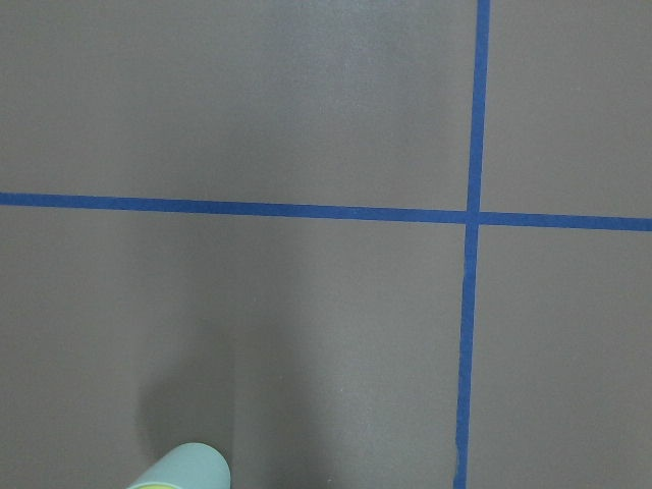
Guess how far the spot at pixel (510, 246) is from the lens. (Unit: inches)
14.8
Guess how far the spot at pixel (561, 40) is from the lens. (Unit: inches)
14.7
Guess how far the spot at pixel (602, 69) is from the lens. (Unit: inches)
14.7
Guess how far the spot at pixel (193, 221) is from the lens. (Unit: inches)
14.9
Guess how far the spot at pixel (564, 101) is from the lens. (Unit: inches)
14.7
